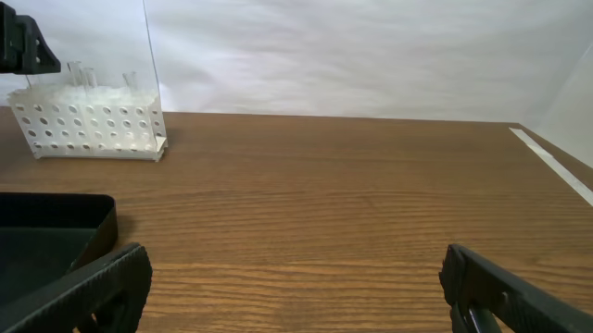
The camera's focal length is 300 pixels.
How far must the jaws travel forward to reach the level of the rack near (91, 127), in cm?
Around 29.0 cm.
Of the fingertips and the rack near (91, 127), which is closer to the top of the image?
The rack near (91, 127).
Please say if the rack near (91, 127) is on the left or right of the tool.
Left.
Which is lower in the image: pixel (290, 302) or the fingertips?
Pixel (290, 302).
